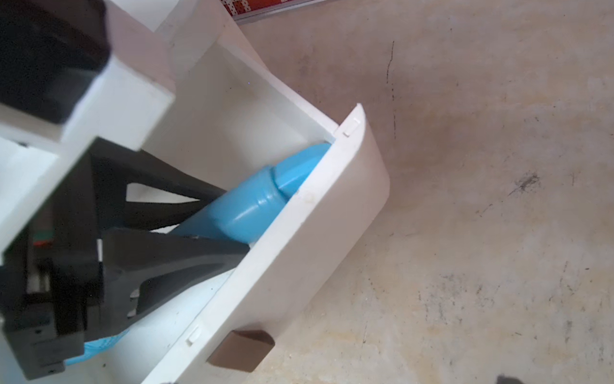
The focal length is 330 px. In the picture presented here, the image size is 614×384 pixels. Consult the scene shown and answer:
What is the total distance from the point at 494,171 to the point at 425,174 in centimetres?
7.3

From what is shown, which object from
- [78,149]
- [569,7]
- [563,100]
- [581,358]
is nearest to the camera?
[78,149]

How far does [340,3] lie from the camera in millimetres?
549

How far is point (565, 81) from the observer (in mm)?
349

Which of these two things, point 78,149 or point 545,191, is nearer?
point 78,149

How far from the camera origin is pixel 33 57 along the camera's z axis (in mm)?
95

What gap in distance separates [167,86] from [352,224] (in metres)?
0.120

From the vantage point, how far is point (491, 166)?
34.6 cm

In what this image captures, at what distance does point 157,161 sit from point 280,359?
0.265m

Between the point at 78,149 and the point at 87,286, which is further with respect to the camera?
the point at 87,286

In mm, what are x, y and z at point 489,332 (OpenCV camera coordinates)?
(174, 125, 286)

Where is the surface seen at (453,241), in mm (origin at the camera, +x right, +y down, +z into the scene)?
(158, 50, 332)

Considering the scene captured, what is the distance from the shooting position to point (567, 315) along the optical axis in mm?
266

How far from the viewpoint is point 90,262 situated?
0.142 metres

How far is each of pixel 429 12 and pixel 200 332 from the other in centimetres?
48.3

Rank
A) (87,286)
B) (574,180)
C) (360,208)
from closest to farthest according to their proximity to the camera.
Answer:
(87,286)
(360,208)
(574,180)

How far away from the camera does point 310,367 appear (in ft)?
1.131

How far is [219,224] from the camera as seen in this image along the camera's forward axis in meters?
0.207

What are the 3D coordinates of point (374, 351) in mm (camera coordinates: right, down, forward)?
(71, 156, 323)

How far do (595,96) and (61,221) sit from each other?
18.15 inches

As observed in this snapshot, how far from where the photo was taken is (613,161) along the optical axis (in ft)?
0.979

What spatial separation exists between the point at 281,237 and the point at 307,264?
2.9 cm

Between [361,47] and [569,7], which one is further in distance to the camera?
[361,47]
